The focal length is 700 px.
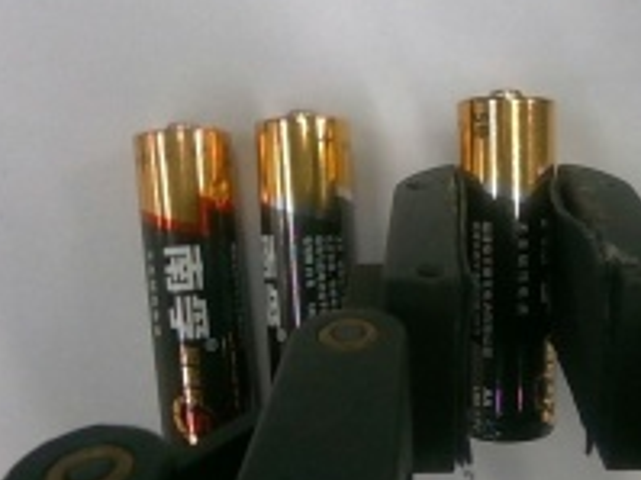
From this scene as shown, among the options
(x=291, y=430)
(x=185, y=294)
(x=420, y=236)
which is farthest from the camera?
(x=185, y=294)

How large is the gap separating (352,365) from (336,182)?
4.3 cm

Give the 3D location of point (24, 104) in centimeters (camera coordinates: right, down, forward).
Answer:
(-4.7, -2.2, 12.4)

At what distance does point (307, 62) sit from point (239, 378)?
0.05 meters

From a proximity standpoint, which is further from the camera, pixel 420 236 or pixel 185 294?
pixel 185 294

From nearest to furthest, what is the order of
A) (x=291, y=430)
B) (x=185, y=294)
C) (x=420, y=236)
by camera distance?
(x=291, y=430) → (x=420, y=236) → (x=185, y=294)

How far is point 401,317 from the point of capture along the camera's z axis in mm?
76

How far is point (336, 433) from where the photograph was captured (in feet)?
0.20

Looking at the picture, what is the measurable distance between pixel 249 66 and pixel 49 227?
1.65 inches

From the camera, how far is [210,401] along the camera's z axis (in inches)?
4.26

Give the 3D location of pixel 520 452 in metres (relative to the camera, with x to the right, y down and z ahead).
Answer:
(0.033, 0.036, 0.113)

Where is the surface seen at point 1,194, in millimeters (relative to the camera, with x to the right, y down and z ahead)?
(-50, -7, 125)

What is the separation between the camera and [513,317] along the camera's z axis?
90mm

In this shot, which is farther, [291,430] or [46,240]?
[46,240]

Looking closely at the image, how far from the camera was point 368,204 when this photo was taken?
0.377ft

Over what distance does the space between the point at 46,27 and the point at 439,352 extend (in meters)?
0.09

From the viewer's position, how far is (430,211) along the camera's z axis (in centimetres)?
8.8

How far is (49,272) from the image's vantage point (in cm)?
12.5

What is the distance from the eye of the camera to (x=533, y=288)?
0.09 meters

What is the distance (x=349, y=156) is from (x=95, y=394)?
58 mm

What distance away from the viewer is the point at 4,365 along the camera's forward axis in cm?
12.7

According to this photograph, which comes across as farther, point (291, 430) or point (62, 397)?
point (62, 397)
